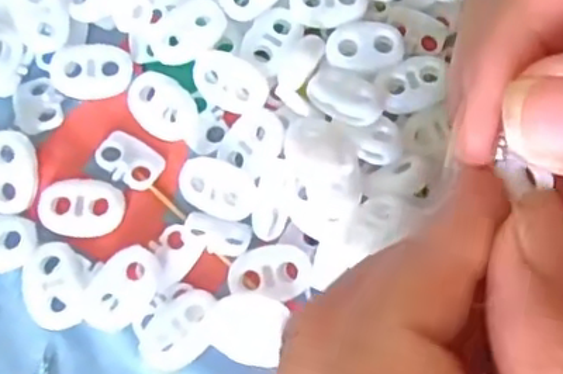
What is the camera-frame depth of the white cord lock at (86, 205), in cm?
21.2
